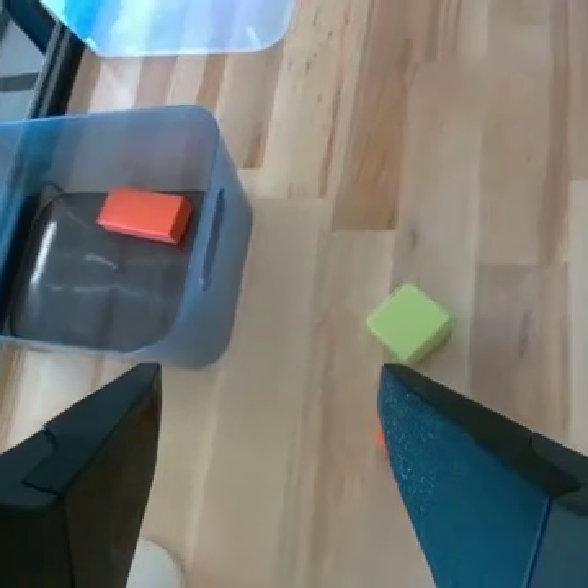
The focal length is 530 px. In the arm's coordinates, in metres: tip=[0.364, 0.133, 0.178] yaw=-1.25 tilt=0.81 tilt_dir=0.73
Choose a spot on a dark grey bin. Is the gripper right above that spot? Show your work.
Dark grey bin: at (71, 245)
Spot straight below the gripper: (392, 459)
Error right in the picture ≈ -0.213 m
Error up in the picture ≈ 0.160 m
Picture right, in the arm's axes = (cos(yaw), sin(yaw)) = (cos(-1.25), sin(-1.25)) = (0.315, -0.949)
Picture up, in the arm's axes = (-sin(yaw), cos(yaw)) = (0.949, 0.315)
Move = error right × picture right + error up × picture up = -0.213 × (0.315, -0.949) + 0.160 × (0.949, 0.315) = (0.085, 0.253) m
New position = tip + move = (0.364, 0.133) + (0.085, 0.253) = (0.449, 0.386) m
Length of the move = √(0.085² + 0.253²) = 0.267 m
Lined up (within 0.02 m)? 0.267 ≥ 0.02, so no
